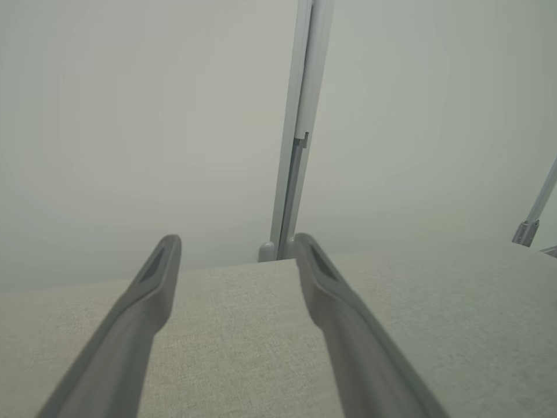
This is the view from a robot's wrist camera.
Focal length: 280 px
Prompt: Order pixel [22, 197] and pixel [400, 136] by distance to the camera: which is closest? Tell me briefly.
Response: The nearer one is pixel [22, 197].

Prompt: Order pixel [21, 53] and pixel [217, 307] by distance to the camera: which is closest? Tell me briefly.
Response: The nearer one is pixel [217, 307].

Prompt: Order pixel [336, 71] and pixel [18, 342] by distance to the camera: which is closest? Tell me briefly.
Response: The nearer one is pixel [18, 342].

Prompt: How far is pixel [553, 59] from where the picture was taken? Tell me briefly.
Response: The depth is 85.2 centimetres.

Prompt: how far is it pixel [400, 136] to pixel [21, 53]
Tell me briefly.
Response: About 78.6 centimetres apart.

